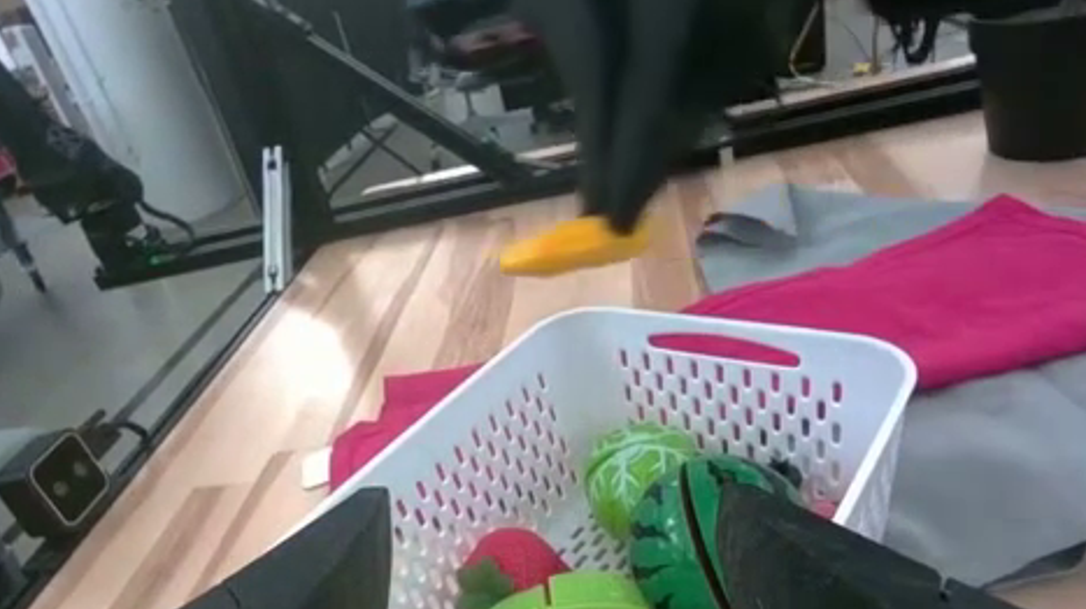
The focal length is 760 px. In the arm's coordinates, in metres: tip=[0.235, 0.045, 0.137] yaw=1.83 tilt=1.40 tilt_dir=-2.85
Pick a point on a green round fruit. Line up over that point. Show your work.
Green round fruit: at (645, 449)
Spot straight below the gripper: below the picture
Error right in the picture ≈ 0.029 m
Error up in the picture ≈ 0.147 m
Picture right, in the arm's axes = (cos(yaw), sin(yaw)) = (cos(1.83), sin(1.83)) = (-0.256, 0.967)
Picture up, in the arm's axes = (-sin(yaw), cos(yaw)) = (-0.967, -0.256)
Move = error right × picture right + error up × picture up = 0.029 × (-0.256, 0.967) + 0.147 × (-0.967, -0.256) = (-0.150, -0.010) m
Target = tip + move = (0.235, 0.045) + (-0.150, -0.010) = (0.085, 0.035) m
Length of the move = √((-0.150)² + (-0.010)²) = 0.150 m
Lined up to begin with (within 0.02 m)? 0.150 ≥ 0.02, so no
